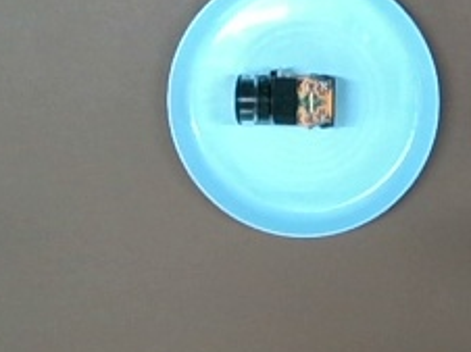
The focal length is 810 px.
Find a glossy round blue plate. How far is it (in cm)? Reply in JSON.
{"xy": [303, 19], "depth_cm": 55.2}
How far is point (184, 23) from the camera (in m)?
0.56
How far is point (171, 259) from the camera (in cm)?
59.0
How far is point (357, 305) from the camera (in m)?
0.59
